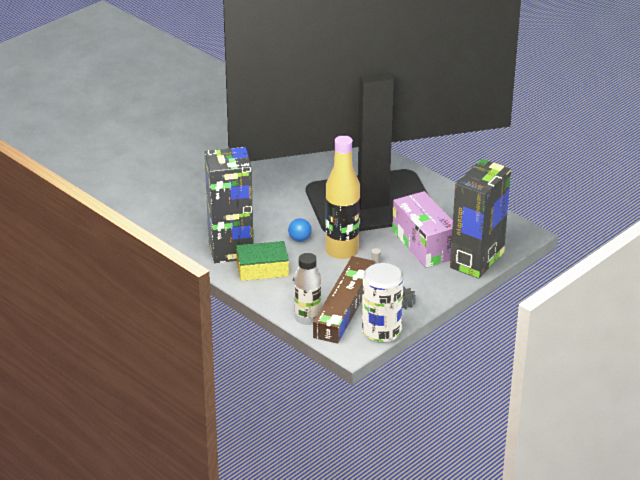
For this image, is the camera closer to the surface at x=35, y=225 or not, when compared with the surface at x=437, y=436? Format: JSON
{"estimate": true}
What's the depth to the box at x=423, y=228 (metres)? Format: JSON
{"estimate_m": 2.86}
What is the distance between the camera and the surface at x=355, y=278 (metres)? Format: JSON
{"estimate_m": 2.80}
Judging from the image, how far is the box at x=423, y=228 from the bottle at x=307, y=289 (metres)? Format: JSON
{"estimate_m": 0.27}
